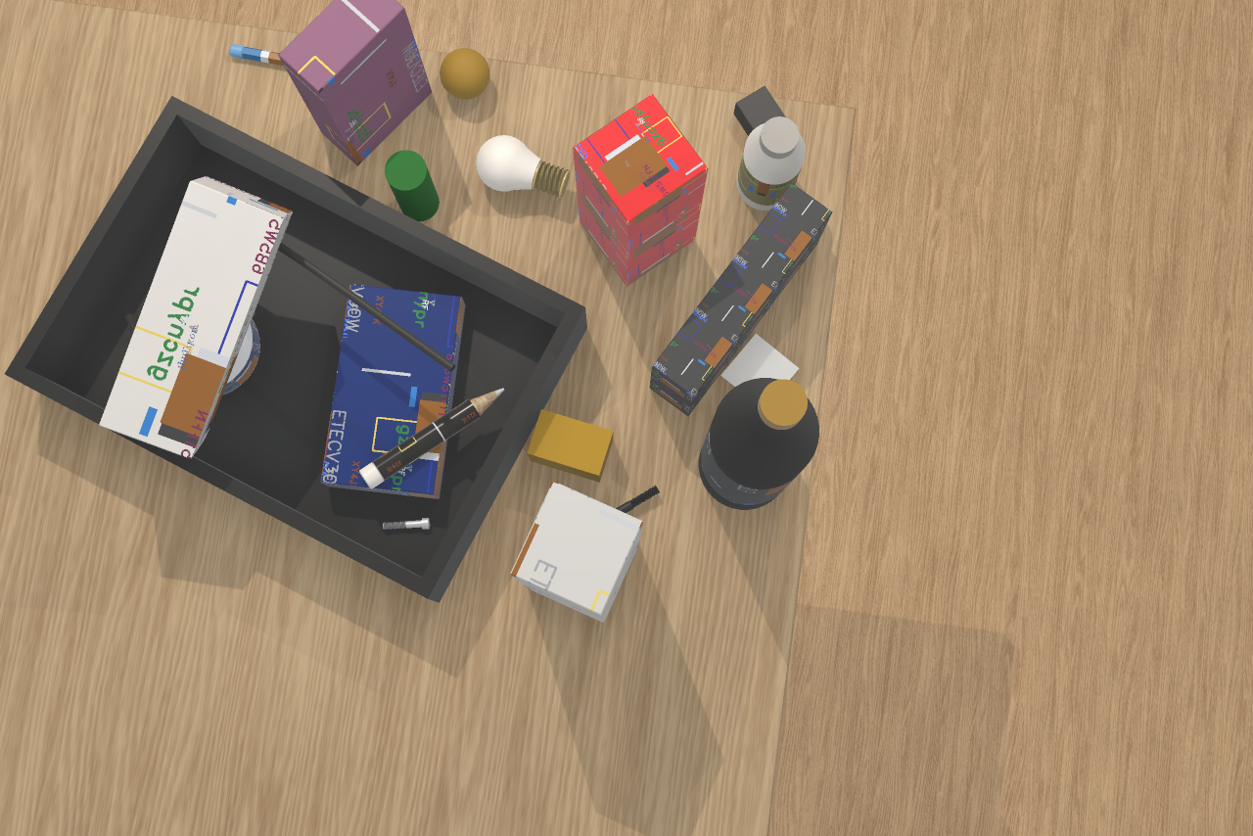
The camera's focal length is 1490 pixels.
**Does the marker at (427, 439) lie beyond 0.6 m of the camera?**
yes

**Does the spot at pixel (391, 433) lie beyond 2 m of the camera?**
no

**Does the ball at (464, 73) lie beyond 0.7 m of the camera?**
yes

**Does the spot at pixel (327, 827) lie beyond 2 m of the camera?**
no

